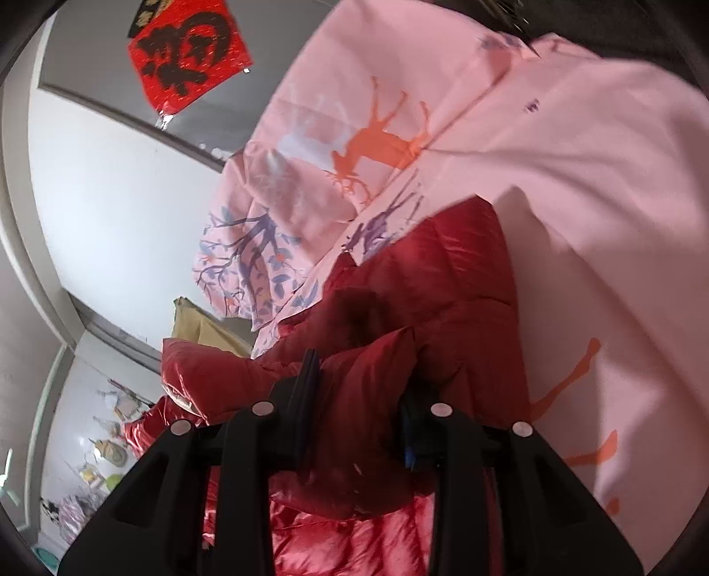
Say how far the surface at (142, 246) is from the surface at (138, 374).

Best guess: 235.4 centimetres.

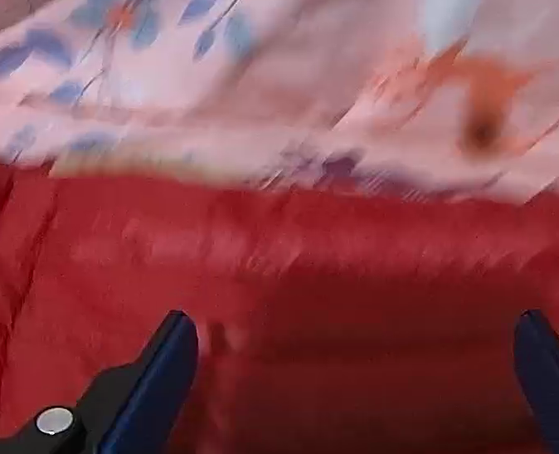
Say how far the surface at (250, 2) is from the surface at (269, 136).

Best guess: 11.7 centimetres.

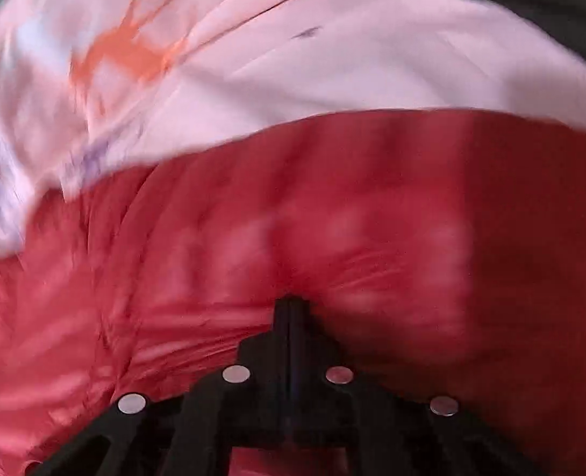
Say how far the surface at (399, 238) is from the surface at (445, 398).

Best guess: 5.4 centimetres.

